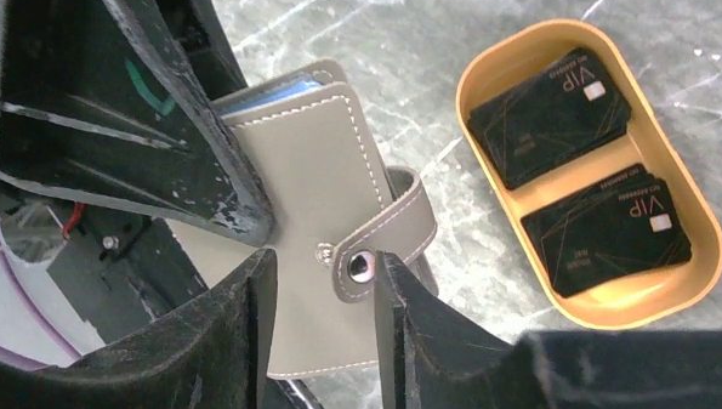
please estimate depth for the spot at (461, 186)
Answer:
Roughly 38.3 centimetres
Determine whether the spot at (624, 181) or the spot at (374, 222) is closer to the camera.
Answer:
The spot at (374, 222)
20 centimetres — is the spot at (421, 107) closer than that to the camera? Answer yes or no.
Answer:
No
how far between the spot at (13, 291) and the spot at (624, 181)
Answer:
Roughly 53.2 centimetres
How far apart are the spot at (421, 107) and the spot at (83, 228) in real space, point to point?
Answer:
Roughly 32.0 centimetres
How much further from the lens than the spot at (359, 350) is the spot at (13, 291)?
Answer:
Roughly 30.5 centimetres
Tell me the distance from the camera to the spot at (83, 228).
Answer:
Roughly 46.8 centimetres
